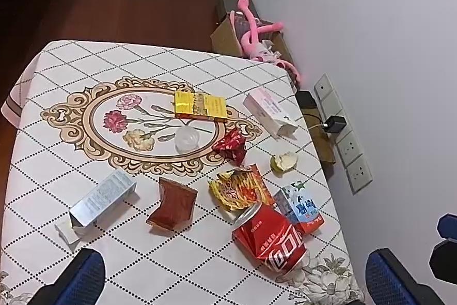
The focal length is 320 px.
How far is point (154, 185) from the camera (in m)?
0.471
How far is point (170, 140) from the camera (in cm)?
52.6
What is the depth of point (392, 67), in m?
0.809
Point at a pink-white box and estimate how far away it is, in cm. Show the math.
Location: (269, 112)
Edges: (250, 90), (293, 139)
Apparent size = sqrt((293 - 250)^2 + (139 - 90)^2) = 65 px
Real size: about 13.1 cm
Depth = focal length * real size / apparent size = 320 * 13.1 / 65 = 64.5 cm
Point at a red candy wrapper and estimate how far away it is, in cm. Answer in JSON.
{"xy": [230, 143], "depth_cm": 52.5}
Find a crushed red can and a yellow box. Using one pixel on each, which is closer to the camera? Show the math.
Crushed red can: at (270, 239), depth: about 44.6 cm
Yellow box: at (199, 106), depth: about 57.1 cm
Comparison: 44.6 < 57.1
Closer to the camera: crushed red can
